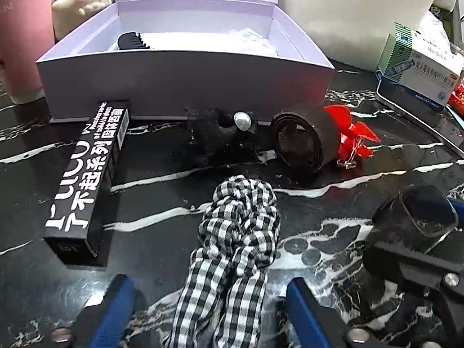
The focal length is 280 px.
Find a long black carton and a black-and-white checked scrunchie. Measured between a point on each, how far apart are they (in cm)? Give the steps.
Long black carton: pixel (74, 226), depth ≈ 12.2 cm
Black-and-white checked scrunchie: pixel (239, 229), depth ≈ 12.0 cm
Offset across the image ≈ 7.8 cm
Depth offset = 12.2 − 12.0 = 0.2 cm
Distance = √(offset across the image² + depth offset²) = √(7.8² + 0.2²) = 7.8 cm
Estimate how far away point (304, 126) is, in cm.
15.1
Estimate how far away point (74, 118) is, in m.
0.20
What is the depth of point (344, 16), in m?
0.27
